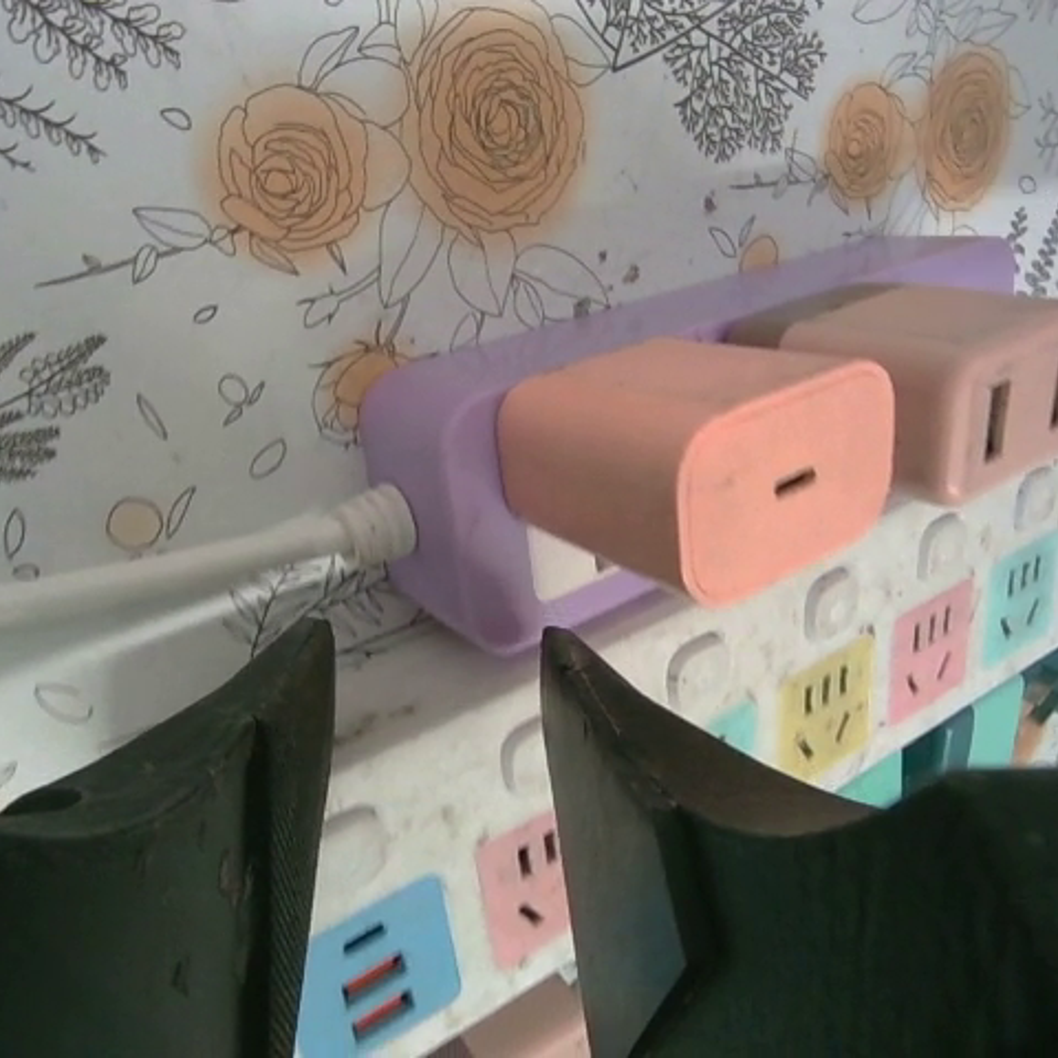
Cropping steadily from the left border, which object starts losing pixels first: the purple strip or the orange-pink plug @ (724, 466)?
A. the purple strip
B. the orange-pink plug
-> A. the purple strip
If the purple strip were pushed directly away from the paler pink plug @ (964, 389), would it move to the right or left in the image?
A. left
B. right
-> A. left
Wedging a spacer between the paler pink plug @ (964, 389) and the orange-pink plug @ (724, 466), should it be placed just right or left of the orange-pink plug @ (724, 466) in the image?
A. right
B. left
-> A. right
